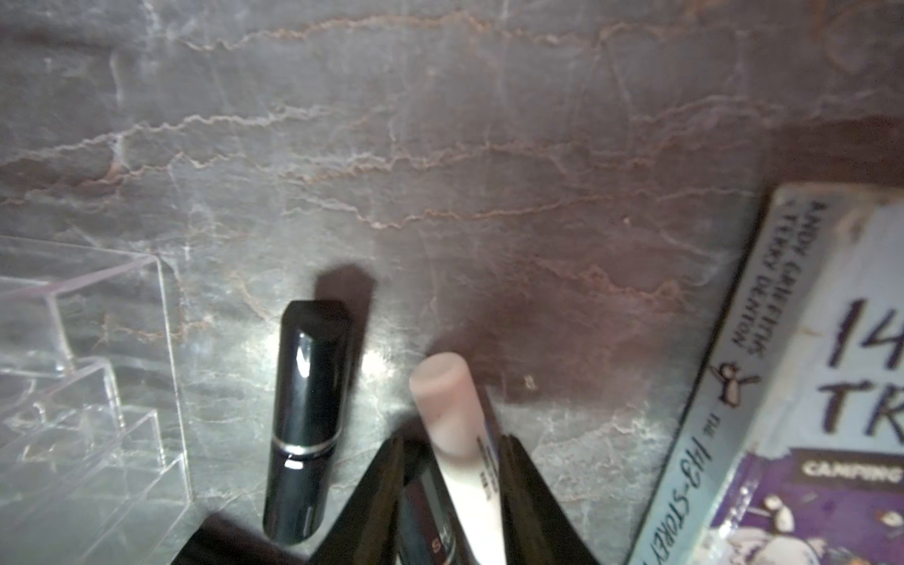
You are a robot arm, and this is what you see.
Considering only the vertical axis of the image, is the black tube at 431,514 down or up from the pale blue book at 807,391? -> down
Quick question: if the gripper goes left, does it move toward the pale blue book at 807,391? Write 1 for yes and 0 for no. -> 0
which direction does the pale blue book at 807,391 need to be dragged to reach the black tube at 431,514, right or left? -> left
Seen from the wrist camera, is moving the white lipstick at 460,440 toward the pale blue book at 807,391 a move to the right or to the left? -> right
